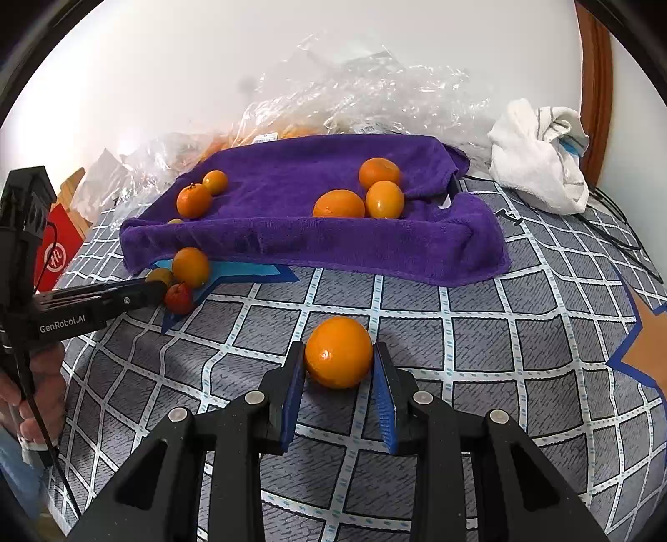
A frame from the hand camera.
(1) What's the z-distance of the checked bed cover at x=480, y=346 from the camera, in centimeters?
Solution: Close to 12.3 cm.
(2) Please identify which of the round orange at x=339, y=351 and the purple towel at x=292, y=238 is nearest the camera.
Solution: The round orange is closer.
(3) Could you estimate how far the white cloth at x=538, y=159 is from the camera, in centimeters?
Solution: I'd estimate 17.6 cm.
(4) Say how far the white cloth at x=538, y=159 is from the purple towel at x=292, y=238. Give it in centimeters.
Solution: It's about 25.1 cm.
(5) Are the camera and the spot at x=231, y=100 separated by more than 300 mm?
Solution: Yes
